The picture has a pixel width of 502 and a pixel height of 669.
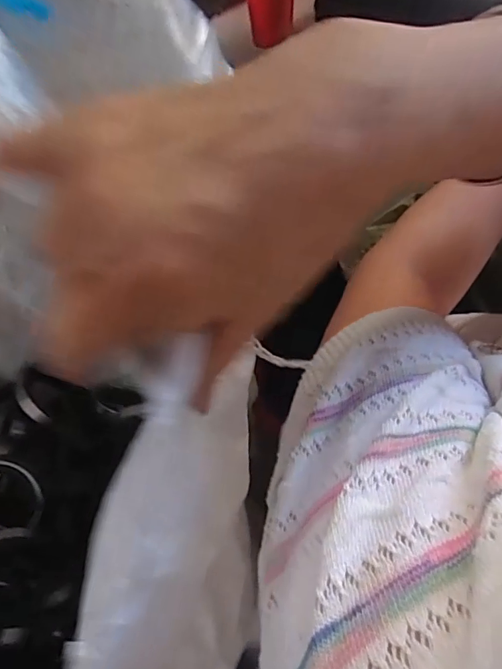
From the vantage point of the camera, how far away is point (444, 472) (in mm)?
127

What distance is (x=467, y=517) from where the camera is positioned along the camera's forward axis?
0.370ft

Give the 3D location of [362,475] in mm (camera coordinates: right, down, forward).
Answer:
(34, 44, 129)

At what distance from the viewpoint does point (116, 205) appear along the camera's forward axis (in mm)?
117

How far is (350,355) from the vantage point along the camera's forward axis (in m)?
0.193

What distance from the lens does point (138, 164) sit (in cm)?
12.2

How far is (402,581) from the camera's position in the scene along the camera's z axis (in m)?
0.101

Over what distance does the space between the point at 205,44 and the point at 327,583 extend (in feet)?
0.738

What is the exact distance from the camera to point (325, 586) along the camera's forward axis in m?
0.107

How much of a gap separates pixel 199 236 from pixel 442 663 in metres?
0.109

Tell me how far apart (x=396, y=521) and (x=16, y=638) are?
39.8 centimetres

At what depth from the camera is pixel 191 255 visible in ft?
0.380

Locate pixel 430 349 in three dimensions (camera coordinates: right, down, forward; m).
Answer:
(0.077, 0.009, 0.188)

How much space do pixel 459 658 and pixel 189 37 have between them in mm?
248

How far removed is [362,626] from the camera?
96 millimetres

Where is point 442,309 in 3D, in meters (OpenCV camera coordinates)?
(0.136, -0.013, 0.312)
